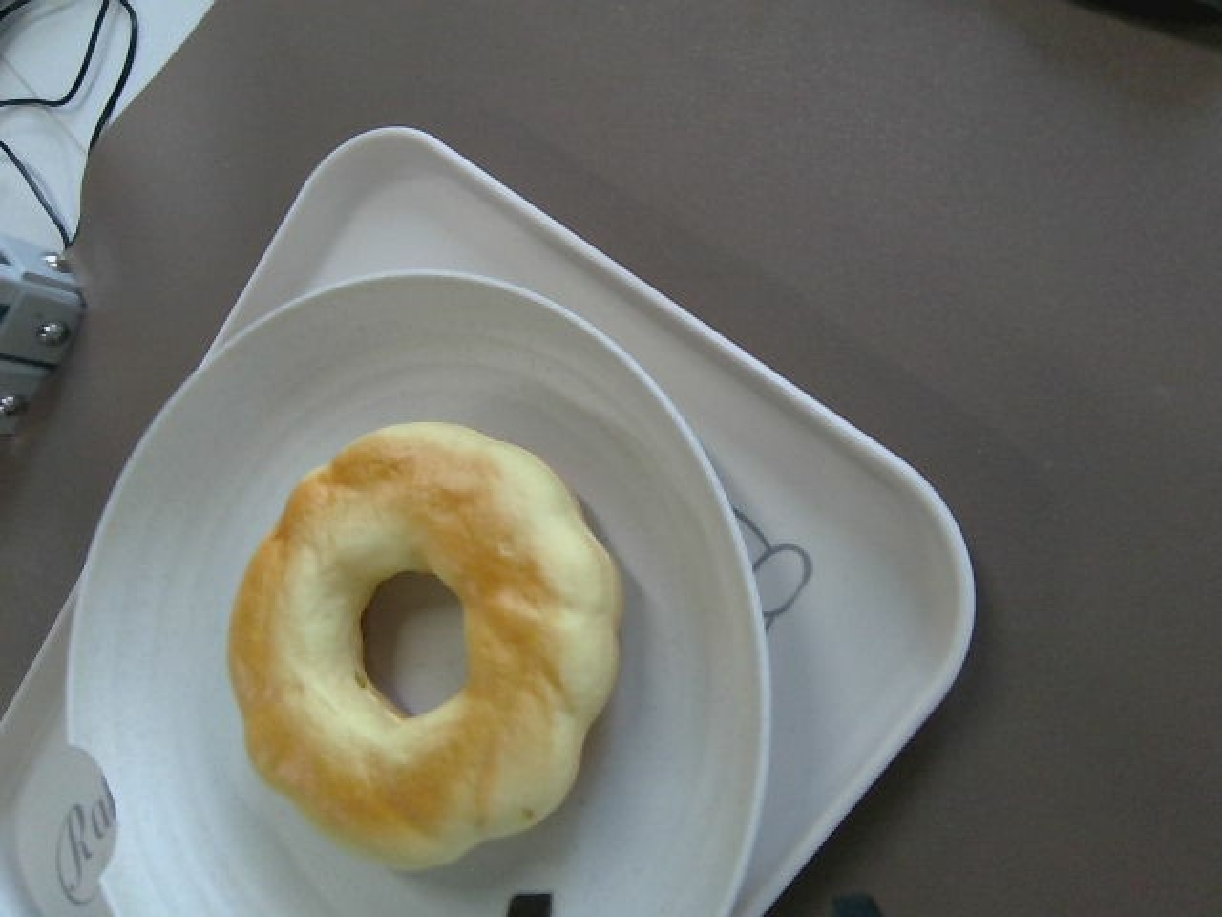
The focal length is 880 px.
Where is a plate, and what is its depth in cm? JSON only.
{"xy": [652, 835], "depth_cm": 19.7}
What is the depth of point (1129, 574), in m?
0.167
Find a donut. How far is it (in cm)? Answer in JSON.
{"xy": [455, 505], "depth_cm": 20.0}
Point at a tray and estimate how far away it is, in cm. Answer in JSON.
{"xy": [854, 545], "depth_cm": 18.6}
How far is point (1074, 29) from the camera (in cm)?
18.2
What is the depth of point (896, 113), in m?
0.198
